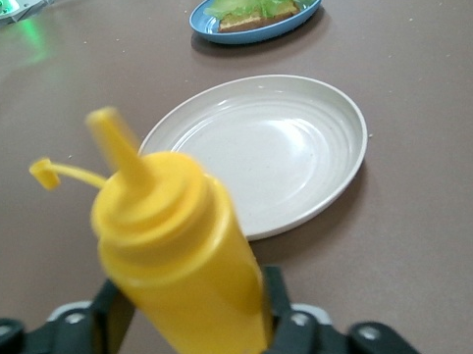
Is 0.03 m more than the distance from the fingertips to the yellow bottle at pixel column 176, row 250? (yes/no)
No

